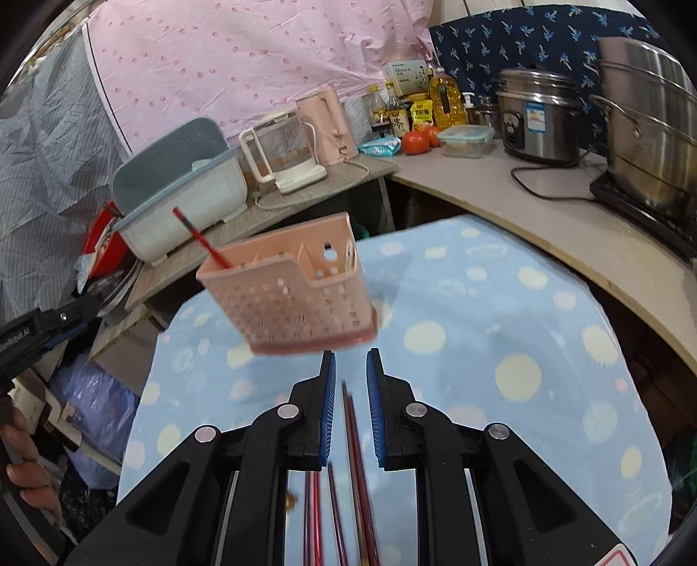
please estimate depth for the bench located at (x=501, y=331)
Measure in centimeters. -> around 28.3 cm
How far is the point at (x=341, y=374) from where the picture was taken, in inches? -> around 12.2 in
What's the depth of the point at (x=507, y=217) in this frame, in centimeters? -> around 39.6 cm
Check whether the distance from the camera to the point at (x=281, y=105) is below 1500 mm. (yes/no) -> yes
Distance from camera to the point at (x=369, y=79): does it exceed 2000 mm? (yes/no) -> no
